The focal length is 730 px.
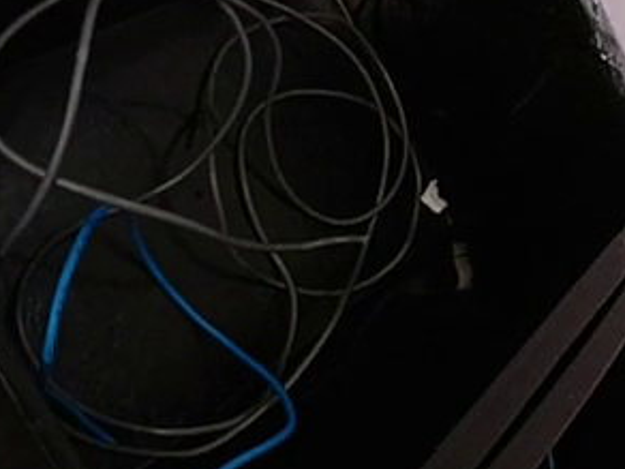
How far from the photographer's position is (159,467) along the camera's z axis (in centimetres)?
16.1

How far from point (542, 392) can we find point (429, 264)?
0.305ft

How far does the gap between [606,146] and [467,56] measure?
4.8 cm

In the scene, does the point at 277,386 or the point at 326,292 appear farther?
the point at 326,292

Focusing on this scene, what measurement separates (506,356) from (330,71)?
0.111m

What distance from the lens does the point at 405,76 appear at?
0.732 feet

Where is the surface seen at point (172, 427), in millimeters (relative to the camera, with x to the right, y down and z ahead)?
(-33, 46, 166)

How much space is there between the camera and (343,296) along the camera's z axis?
0.198 metres

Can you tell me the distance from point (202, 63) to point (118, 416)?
0.093m

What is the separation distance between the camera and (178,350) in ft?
0.561

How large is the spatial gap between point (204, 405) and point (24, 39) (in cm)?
9.5

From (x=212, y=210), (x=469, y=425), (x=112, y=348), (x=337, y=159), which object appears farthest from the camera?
(x=337, y=159)

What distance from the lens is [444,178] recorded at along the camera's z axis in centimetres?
22.8

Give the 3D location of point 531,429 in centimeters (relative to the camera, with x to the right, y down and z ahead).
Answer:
(4.2, 3.6, 13.0)

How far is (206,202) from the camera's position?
0.182 meters

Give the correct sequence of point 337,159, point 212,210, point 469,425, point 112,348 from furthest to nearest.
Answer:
point 337,159
point 212,210
point 112,348
point 469,425

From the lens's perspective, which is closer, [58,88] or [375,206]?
[58,88]

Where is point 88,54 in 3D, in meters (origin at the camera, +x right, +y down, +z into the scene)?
(-0.054, -0.044, 0.169)

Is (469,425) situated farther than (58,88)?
No

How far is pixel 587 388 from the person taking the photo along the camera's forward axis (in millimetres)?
143

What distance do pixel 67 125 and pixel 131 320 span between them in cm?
4.8

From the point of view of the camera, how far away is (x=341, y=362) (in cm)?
19.6

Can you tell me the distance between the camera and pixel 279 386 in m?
0.166
